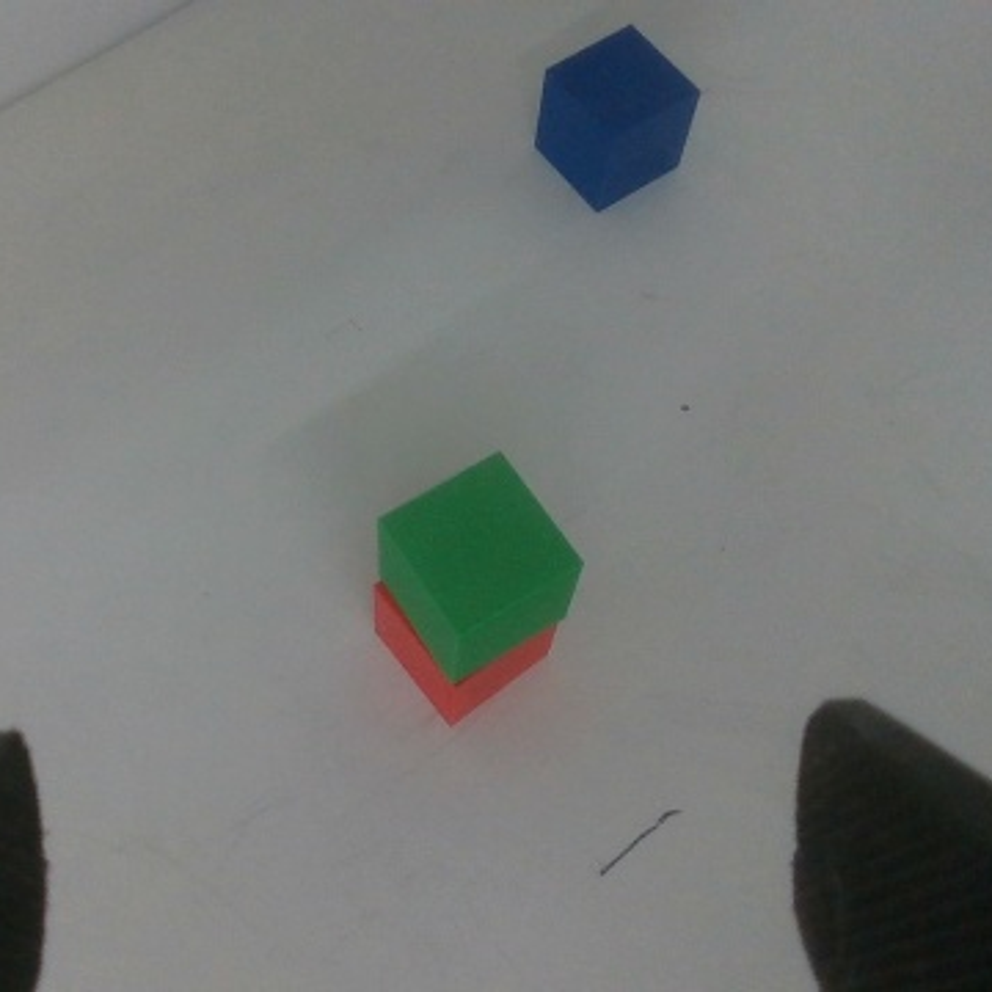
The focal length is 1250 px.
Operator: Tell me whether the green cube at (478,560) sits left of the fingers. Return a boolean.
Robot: false
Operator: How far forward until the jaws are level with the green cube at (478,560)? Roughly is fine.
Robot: 27 centimeters
